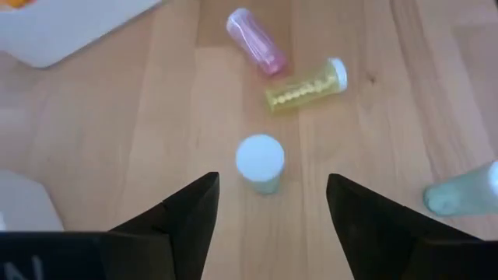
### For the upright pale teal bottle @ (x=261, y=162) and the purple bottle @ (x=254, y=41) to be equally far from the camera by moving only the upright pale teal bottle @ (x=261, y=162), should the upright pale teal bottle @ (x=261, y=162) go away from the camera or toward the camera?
away from the camera

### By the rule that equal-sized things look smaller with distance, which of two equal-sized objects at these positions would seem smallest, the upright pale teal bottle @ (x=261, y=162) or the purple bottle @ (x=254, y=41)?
the purple bottle

